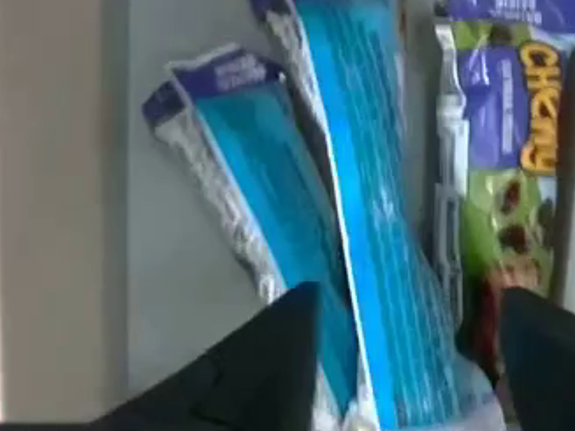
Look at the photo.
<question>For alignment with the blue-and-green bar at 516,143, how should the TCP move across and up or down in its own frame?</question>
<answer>right by 24 mm / up by 26 mm</answer>
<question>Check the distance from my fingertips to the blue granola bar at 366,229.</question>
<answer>25 mm</answer>
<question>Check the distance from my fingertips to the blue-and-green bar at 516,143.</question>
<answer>51 mm</answer>
